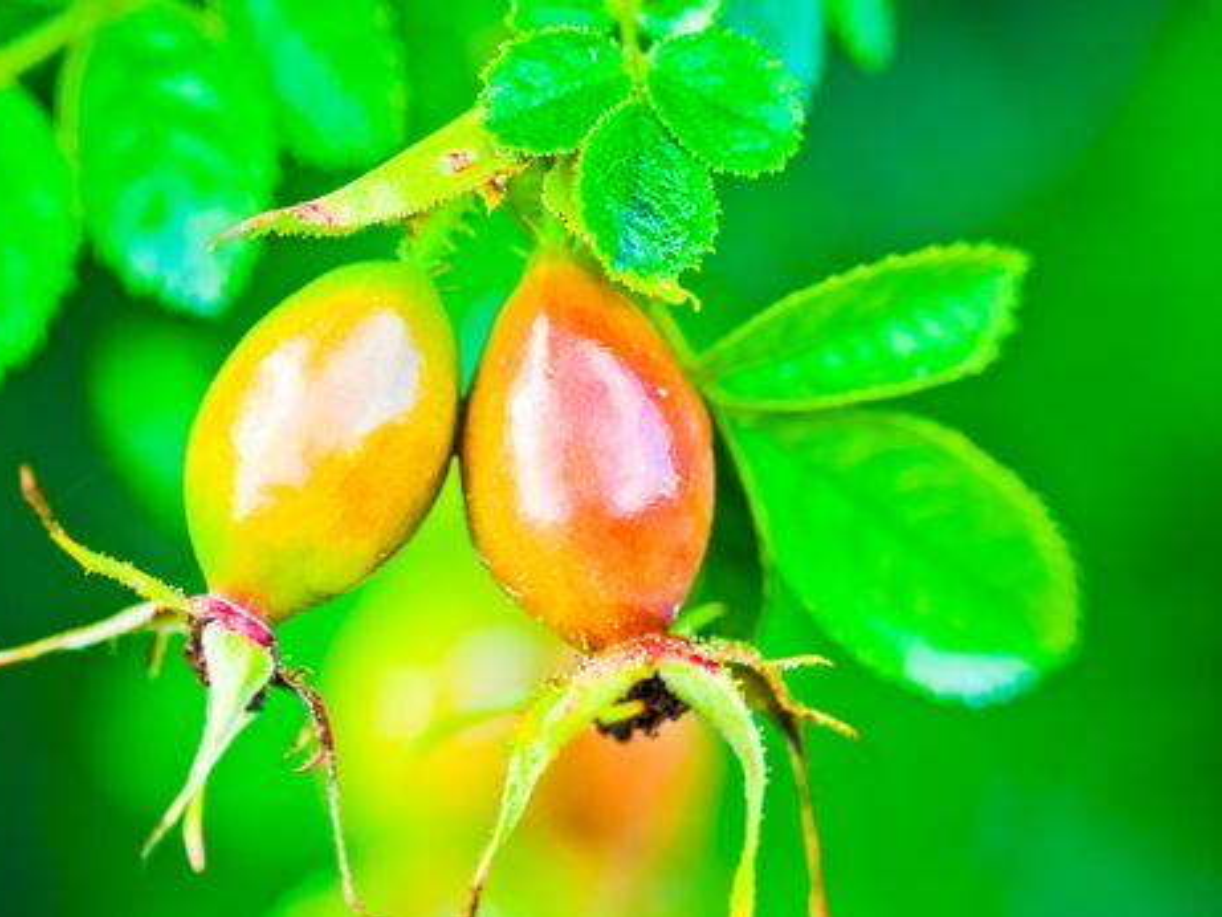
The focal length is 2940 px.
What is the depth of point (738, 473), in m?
0.16
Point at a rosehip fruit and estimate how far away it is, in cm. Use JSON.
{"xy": [584, 462], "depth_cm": 13.9}
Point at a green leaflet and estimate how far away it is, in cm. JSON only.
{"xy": [913, 549], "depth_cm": 16.4}
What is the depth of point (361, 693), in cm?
21.7
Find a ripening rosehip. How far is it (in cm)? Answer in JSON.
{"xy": [290, 496], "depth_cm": 13.8}
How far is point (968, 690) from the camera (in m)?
0.16
